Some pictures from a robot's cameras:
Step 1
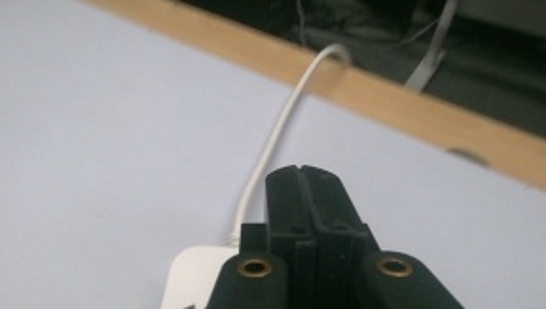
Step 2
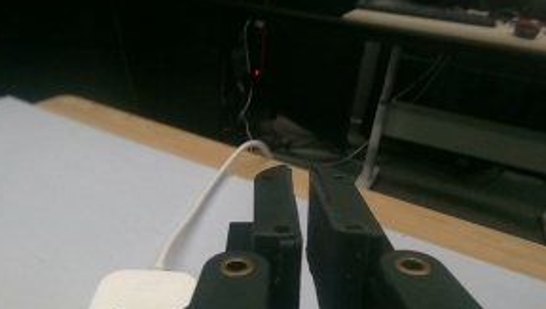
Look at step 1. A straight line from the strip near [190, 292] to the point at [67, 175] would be 15.2 centimetres long.
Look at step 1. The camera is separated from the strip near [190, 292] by 21.7 centimetres.
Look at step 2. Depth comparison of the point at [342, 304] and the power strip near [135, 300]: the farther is the power strip near [135, 300].
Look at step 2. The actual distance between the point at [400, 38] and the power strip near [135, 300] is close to 100.4 centimetres.
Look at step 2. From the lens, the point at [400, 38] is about 109.0 centimetres away.
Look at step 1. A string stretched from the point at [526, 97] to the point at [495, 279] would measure 165.6 centimetres.
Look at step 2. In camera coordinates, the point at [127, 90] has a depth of 167.6 centimetres.
